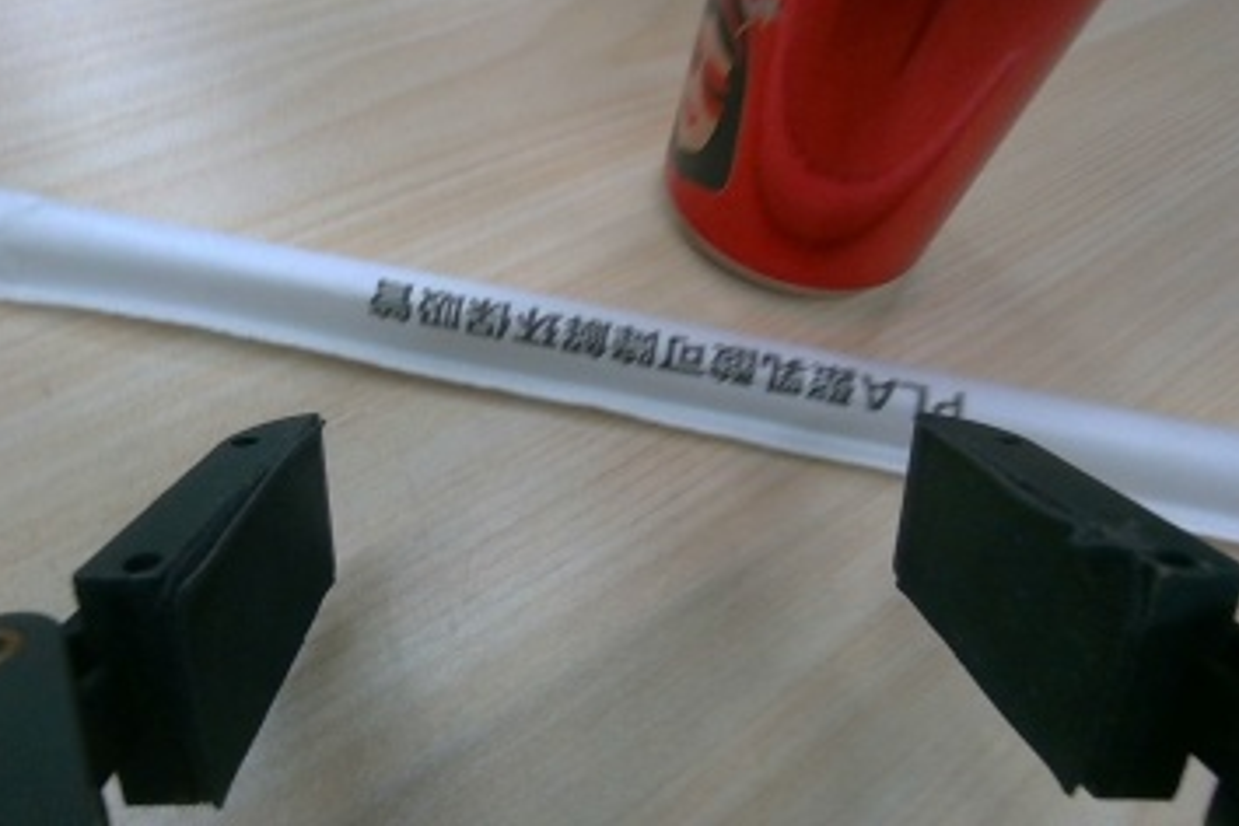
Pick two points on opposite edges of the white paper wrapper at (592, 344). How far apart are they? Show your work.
Physical size ~ 1.7 cm
Endpoints: (581, 405), (599, 309)
Size in pixels = sqrt((599 - 581)**2 + (405 - 309)**2) = 98 px
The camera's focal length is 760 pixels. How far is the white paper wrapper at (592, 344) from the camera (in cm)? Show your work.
Depth = focal length * physical size / size in pixels = 760 * 1.7 / 98 = 13.2 cm
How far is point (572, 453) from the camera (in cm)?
12.8
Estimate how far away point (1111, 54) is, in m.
0.214
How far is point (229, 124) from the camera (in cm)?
16.3
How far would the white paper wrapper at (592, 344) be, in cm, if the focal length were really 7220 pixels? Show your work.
Depth = focal length * physical size / size in pixels = 7220 * 1.7 / 98 = 125.2 cm
